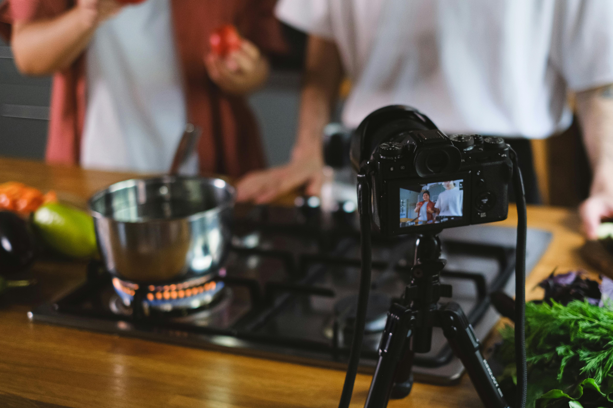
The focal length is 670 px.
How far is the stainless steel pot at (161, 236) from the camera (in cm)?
77.6
